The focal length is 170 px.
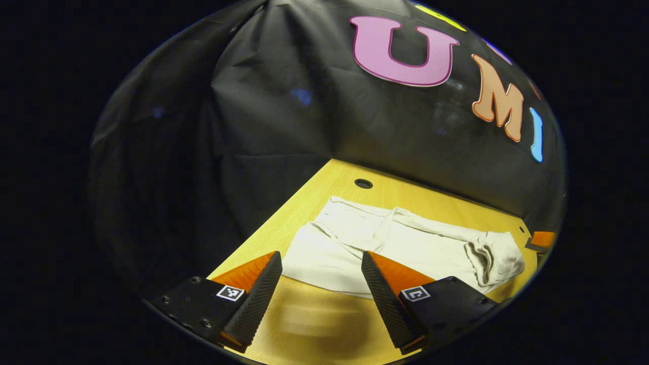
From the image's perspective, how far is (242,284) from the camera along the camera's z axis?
71 mm

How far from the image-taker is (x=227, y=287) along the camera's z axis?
0.198ft
